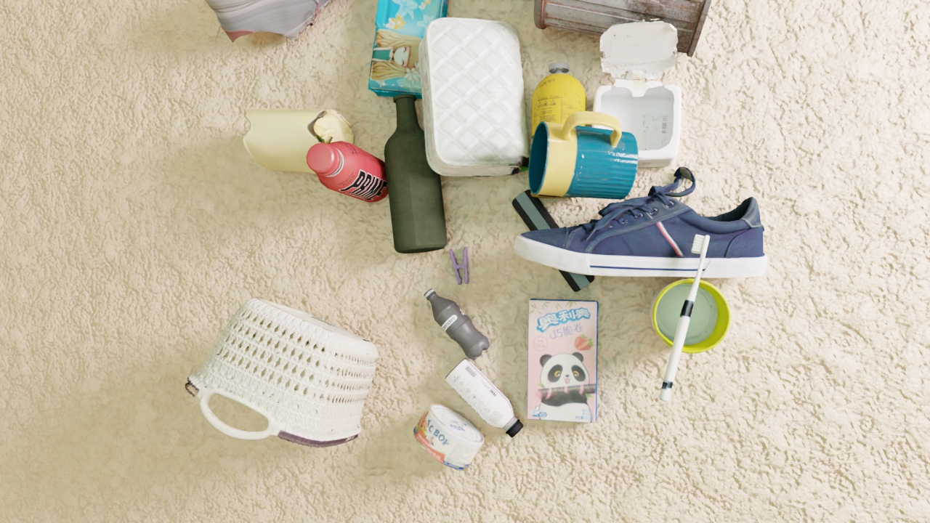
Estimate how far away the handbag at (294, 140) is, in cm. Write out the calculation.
Edge pixels: (243, 141), (354, 141)
Real size ≈ 15.0 cm
Size in pixels = 354 − 243 = 111 px
Focal length ≈ 670 px
Depth = focal length × real size / size in pixels = 670 × 15.0 / 111 = 90.5 cm
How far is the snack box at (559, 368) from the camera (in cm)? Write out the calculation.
Edge pixels: (563, 299), (562, 421)
Real size ≈ 15.4 cm
Size in pixels = √((563 − 562)² + (421 − 299)²) = 122 px
Depth = focal length × real size / size in pixels = 670 × 15.4 / 122 = 84.6 cm
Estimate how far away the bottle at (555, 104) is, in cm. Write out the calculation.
Edge pixels: (565, 63), (532, 136)
Real size ≈ 10.1 cm
Size in pixels = √((565 − 532)² + (136 − 63)²) = 80 px
Depth = focal length × real size / size in pixels = 670 × 10.1 / 80 = 84.6 cm
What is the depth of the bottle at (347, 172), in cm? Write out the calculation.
Edge pixels: (306, 155), (387, 184)
Real size ≈ 10.9 cm
Size in pixels = √((387 − 306)² + (184 − 155)²) = 86 px
Depth = focal length × real size / size in pixels = 670 × 10.9 / 86 = 84.9 cm
